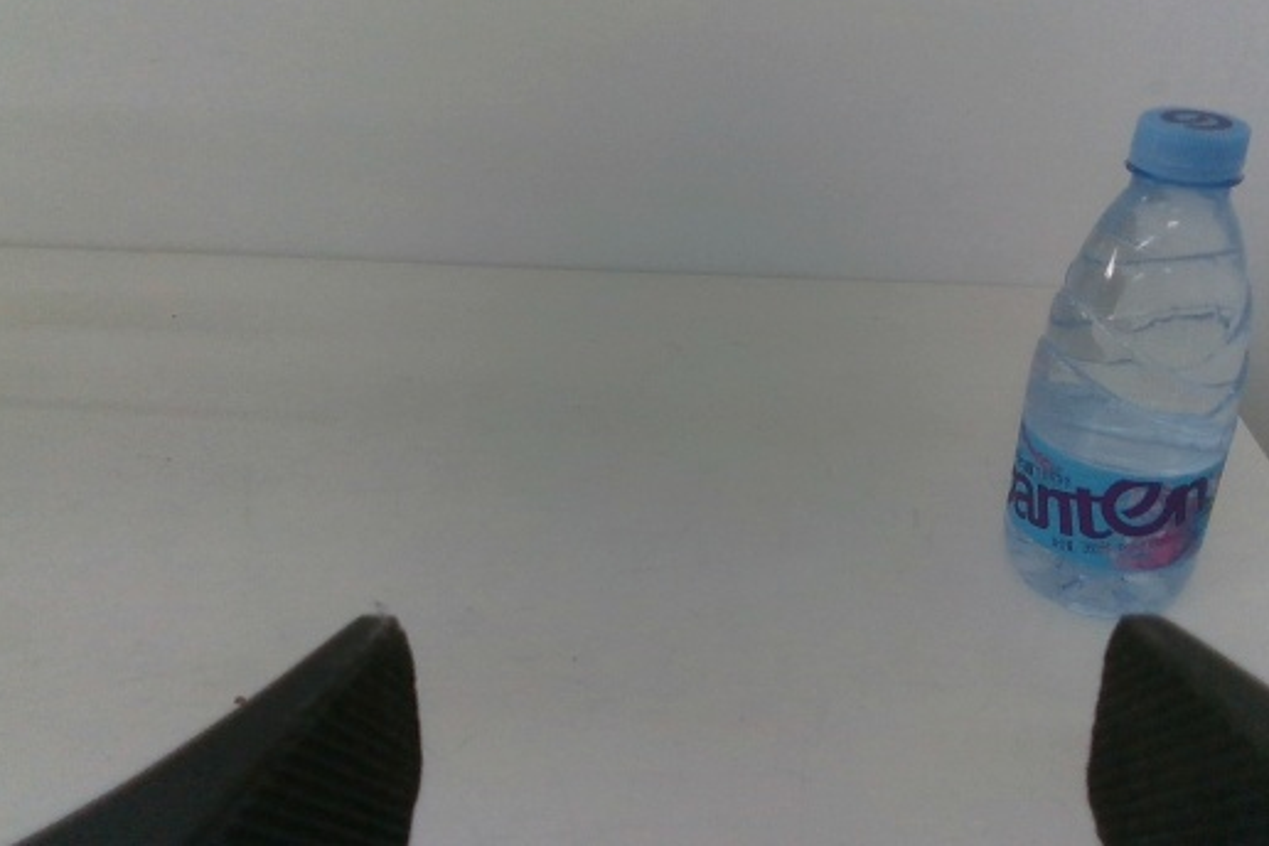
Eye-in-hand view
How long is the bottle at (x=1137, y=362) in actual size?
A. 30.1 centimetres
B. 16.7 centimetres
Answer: B
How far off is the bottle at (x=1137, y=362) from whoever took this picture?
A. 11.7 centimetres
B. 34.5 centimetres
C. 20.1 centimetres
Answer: B
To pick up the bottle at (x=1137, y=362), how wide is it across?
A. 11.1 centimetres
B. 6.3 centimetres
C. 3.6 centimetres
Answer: B
